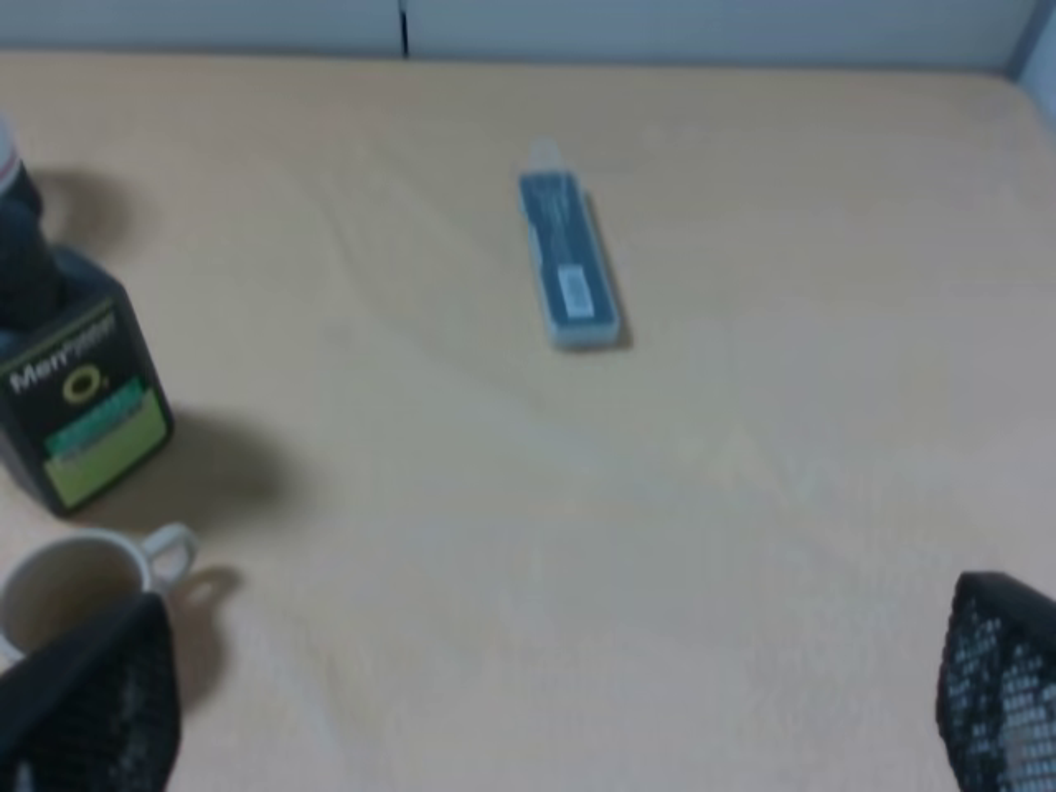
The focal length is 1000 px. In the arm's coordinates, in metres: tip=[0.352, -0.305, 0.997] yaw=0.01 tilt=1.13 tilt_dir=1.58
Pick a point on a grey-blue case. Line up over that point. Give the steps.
Grey-blue case: pixel (570, 264)
Going straight down, the gripper lands: below the picture
Gap right in the picture ≈ 0.029 m
Gap up in the picture ≈ 0.336 m
Picture right, in the arm's axes = (cos(yaw), sin(yaw)) = (cos(0.01), sin(0.01)) = (1.000, 0.010)
Picture up, in the arm's axes = (-sin(yaw), cos(yaw)) = (-0.010, 1.000)
Move = gap right × picture right + gap up × picture up = 0.029 × (1.000, 0.010) + 0.336 × (-0.010, 1.000) = (0.026, 0.336) m
Target = tip + move = (0.352, -0.305) + (0.026, 0.336) = (0.378, 0.031) m
Distance to move = √(0.026² + 0.336²) = 0.337 m
Lined up before the move (within 0.02 m)? 0.337 ≥ 0.02, so no
